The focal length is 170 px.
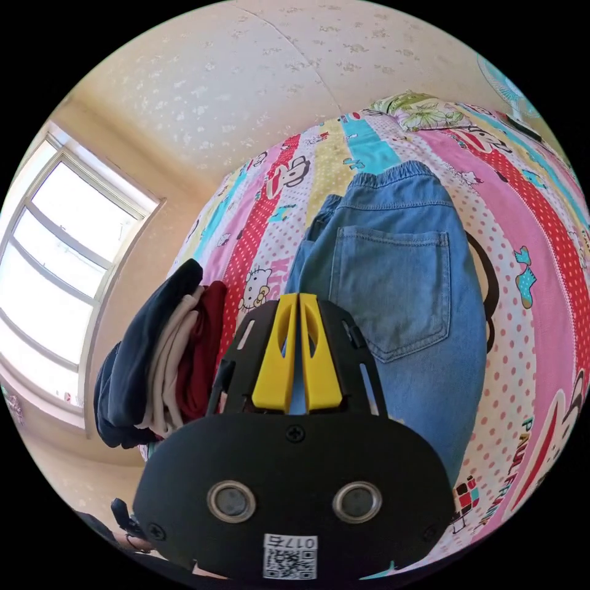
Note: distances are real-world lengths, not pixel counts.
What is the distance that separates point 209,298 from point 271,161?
64.4 centimetres

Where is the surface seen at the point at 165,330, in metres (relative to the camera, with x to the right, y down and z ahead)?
(-0.206, 0.047, 0.222)

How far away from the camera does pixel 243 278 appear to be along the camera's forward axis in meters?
0.304

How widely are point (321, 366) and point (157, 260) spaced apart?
48.57 inches

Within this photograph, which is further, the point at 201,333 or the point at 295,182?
the point at 295,182

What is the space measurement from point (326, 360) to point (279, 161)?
705mm

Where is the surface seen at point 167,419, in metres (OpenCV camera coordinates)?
(-0.178, 0.164, 0.163)

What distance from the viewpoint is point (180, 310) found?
254 mm

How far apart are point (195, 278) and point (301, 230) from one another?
0.222m

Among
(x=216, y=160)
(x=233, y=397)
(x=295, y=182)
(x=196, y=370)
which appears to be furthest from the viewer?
(x=216, y=160)

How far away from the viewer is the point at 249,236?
36.5 cm

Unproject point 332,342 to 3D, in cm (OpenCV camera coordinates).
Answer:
(1.8, 2.0, 8.1)

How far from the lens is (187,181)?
3.043ft

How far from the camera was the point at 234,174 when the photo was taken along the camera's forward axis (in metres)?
0.828

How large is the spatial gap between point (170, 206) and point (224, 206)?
722 mm

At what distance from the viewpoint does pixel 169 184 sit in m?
0.872

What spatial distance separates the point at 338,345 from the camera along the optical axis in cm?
7.9

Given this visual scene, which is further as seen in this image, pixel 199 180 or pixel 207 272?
pixel 199 180

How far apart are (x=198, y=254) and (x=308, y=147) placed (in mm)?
534

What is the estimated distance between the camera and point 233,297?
0.296 m

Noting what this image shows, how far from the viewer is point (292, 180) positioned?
15.17 inches

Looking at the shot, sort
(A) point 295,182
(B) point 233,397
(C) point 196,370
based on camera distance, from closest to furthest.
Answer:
(B) point 233,397, (C) point 196,370, (A) point 295,182
